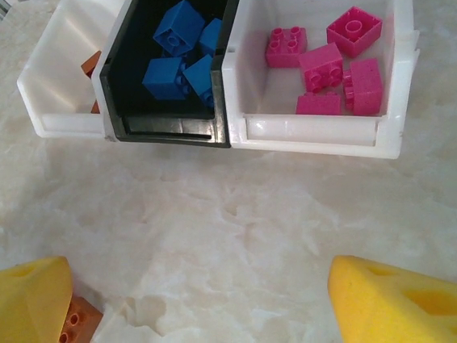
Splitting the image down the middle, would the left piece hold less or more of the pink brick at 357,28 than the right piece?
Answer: less
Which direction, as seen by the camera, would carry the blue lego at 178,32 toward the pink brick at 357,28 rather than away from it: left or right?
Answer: right
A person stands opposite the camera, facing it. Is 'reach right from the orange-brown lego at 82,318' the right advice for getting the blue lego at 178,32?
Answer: no
